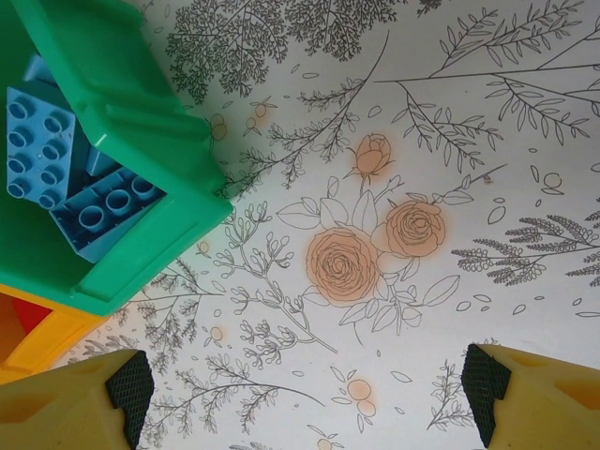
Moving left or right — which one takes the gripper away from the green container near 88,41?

right

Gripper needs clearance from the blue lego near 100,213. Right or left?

right

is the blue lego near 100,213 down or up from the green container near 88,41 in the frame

down

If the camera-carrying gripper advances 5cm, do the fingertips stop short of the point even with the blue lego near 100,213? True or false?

true

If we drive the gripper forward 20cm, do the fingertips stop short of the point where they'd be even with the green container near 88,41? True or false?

false

